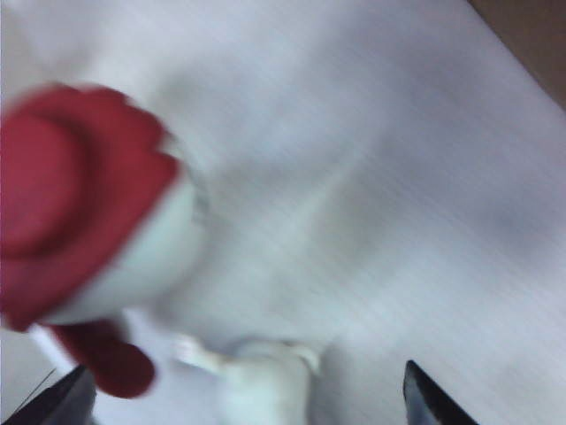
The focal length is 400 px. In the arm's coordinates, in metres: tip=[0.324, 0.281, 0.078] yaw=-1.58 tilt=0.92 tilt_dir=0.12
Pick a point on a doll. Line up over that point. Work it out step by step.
Doll: pixel (264, 381)
Spot straight below the gripper: (284, 366)
Offset right in the image ≈ -0.007 m
Offset up in the image ≈ -0.005 m
Image right, in the arm's axes = (cos(yaw), sin(yaw)) = (cos(-1.58), sin(-1.58)) = (-0.009, -1.000)
Image up, in the arm's axes = (-sin(yaw), cos(yaw)) = (1.000, -0.009)
Move = offset right · image right + offset up · image up = -0.007 · (-0.009, -1.000) + (-0.005) · (1.000, -0.009) = (-0.005, 0.007) m
New position = tip + move = (0.324, 0.281) + (-0.005, 0.007) = (0.319, 0.288) m
Distance to move = √((-0.005)² + 0.007²) = 0.009 m
Already lined up (within 0.02 m)? 0.009 < 0.02, so yes
